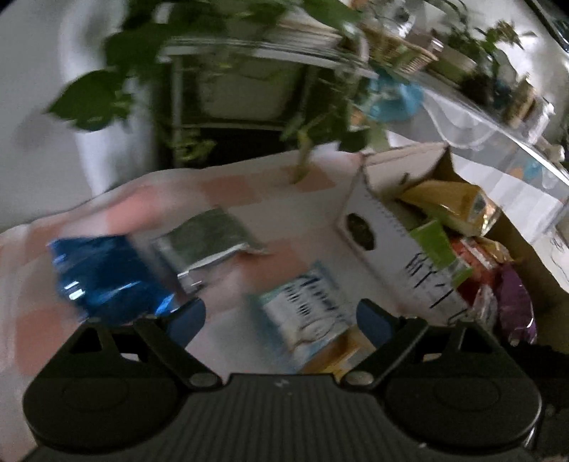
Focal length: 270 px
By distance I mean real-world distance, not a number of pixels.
Question: I'm wondering how far the spot at column 113, row 137 is from the spot at column 125, row 172.
Answer: 6.5 cm.

Question: Can you tell how far the spot at column 113, row 137 is from the camera?
Answer: 26.0 cm.

Question: Nearer to camera: the spot at column 125, row 172, or the spot at column 355, row 214?
Answer: The spot at column 355, row 214.

Question: The spot at column 131, row 209 closer than 12 cm to the lens?
Answer: No.

Question: Judging from the image, how far is the spot at column 145, row 338 from the spot at column 290, row 124?
Answer: 37.2 cm.

Question: how far away is the spot at column 290, row 124 from the camera in this shot
Answer: 38.1 cm.

Question: What's the depth of the spot at column 339, row 141 in this frame?
Answer: 32.8 cm.

Question: Estimate the camera's range to the spot at column 145, row 338.
Answer: 7.9 cm.

